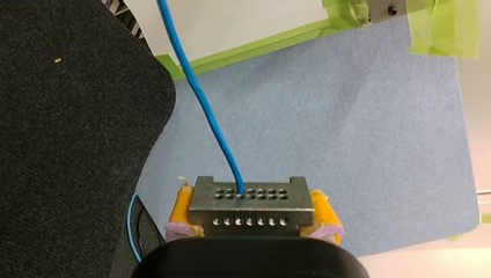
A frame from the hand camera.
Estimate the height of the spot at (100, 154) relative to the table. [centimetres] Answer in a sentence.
It's 17.8 centimetres up.

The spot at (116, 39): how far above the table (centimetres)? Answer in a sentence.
Its height is 2.2 centimetres.

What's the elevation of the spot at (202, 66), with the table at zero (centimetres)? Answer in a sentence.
It's 0.0 centimetres up.

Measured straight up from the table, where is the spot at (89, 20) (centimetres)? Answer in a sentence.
It's 3.1 centimetres up.

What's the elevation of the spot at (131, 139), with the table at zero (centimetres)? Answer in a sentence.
It's 12.7 centimetres up.

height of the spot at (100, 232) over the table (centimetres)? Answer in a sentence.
It's 26.6 centimetres up.

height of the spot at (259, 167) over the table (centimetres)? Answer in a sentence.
Its height is 5.1 centimetres.

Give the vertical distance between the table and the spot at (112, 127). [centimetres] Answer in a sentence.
Its height is 13.4 centimetres.

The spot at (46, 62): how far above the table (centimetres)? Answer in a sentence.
It's 12.4 centimetres up.

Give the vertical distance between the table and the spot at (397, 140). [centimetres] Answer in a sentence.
It's 0.0 centimetres up.

